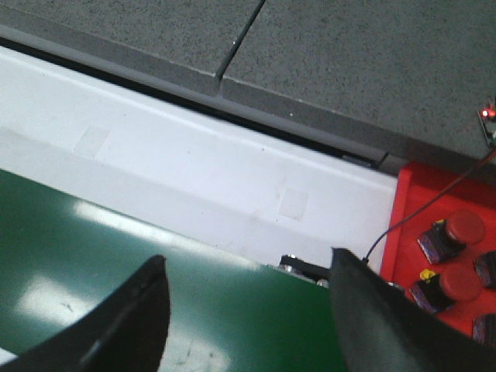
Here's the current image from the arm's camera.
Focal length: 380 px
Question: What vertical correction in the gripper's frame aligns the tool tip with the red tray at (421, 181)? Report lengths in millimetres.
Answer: Down: 104 mm.

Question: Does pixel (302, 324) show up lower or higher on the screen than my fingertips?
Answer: Lower.

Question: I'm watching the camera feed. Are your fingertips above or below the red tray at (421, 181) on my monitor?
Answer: Below.

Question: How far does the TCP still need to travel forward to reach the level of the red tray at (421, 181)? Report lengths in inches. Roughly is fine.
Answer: 14 in.

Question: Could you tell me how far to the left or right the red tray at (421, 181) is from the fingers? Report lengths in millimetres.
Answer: Right: 215 mm.

